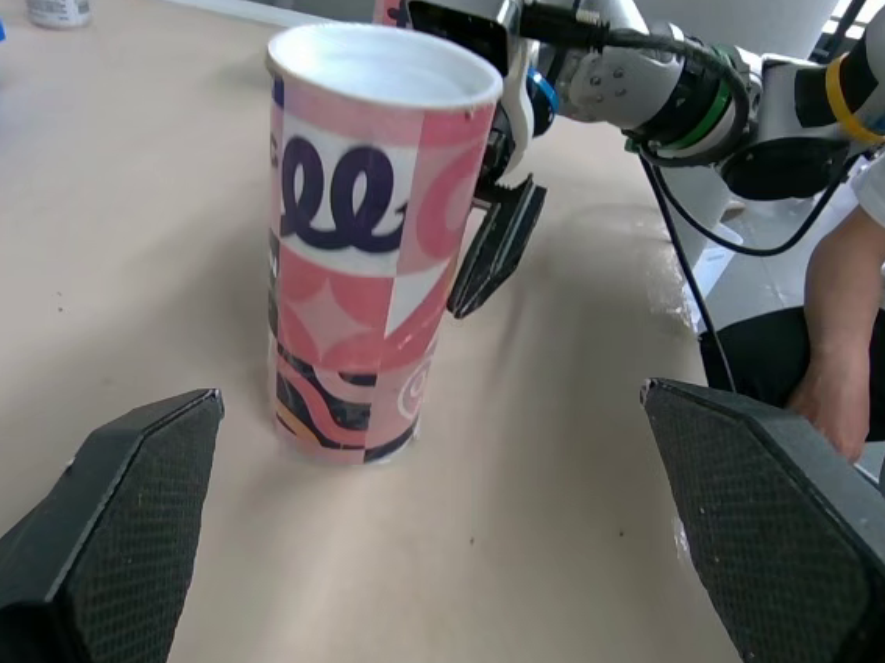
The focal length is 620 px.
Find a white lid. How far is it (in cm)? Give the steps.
Pixel: (381, 64)
Edge pixels: (268, 44), (502, 86)
Size in pixels = sqrt((502 - 268)**2 + (86 - 44)**2) = 238 px
Actual size ~ 6.7 cm
Depth = focal length * actual size / size in pixels = 620 * 6.7 / 238 = 17.5 cm
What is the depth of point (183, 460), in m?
0.084
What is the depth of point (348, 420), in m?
0.227
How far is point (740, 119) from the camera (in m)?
0.354
